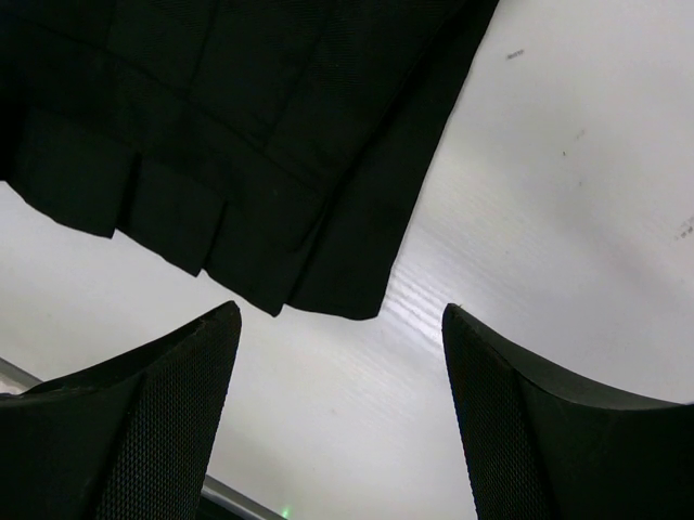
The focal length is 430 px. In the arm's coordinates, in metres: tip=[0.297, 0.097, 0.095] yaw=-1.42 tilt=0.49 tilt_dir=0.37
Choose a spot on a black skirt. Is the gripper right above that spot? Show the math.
Black skirt: pixel (256, 138)
Going straight down, the gripper lands at: (363, 236)
Offset right in the image: about -0.050 m
Offset up in the image: about 0.049 m
Image right, in the arm's axes = (cos(yaw), sin(yaw)) = (cos(-1.42), sin(-1.42)) = (0.150, -0.989)
Image up, in the arm's axes = (-sin(yaw), cos(yaw)) = (0.989, 0.150)
Move = offset right * image right + offset up * image up = -0.050 * (0.150, -0.989) + 0.049 * (0.989, 0.150) = (0.041, 0.057) m
New position = tip + move = (0.297, 0.097) + (0.041, 0.057) = (0.338, 0.154) m
Length of the move = sqrt(0.041^2 + 0.057^2) = 0.070 m
Lined up (within 0.02 m)? 0.070 >= 0.02, so no
